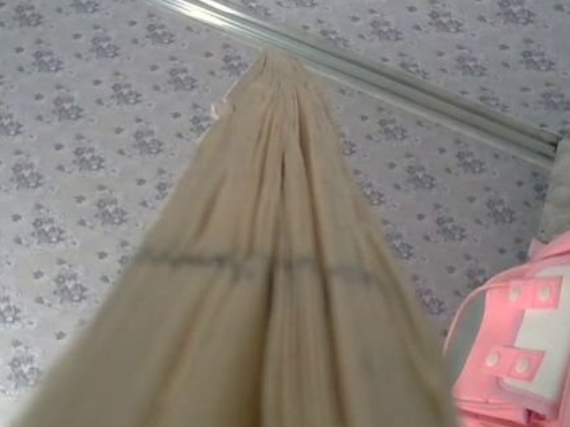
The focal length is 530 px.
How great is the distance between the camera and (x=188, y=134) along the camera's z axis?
0.759 m

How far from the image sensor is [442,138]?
819mm

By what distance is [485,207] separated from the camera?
792 millimetres

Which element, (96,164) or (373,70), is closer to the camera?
(96,164)

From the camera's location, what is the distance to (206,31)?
814mm

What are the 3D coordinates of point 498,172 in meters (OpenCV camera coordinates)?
(0.325, -0.062, 0.813)

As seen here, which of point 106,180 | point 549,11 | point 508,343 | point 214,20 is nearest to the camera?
point 508,343

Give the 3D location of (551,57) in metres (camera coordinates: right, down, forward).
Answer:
(0.340, -0.199, 0.679)

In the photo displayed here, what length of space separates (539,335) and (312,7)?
1.834 ft

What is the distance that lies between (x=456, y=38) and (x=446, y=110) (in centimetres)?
12.9

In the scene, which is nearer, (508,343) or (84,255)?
(508,343)

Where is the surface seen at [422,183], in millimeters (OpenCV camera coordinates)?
(205, -45, 792)

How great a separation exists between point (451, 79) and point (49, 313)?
0.654 m

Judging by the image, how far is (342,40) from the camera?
0.804 metres

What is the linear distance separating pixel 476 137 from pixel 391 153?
14.1 cm

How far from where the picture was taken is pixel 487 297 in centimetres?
48.9

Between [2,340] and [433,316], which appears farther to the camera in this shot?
[433,316]

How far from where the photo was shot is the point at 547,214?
2.338ft

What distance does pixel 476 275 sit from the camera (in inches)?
29.78

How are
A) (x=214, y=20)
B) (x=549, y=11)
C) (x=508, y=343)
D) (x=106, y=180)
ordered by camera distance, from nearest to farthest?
1. (x=508, y=343)
2. (x=549, y=11)
3. (x=106, y=180)
4. (x=214, y=20)

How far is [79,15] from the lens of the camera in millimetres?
795

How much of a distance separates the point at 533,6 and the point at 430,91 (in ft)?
0.691

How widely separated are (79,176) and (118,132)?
0.085 metres
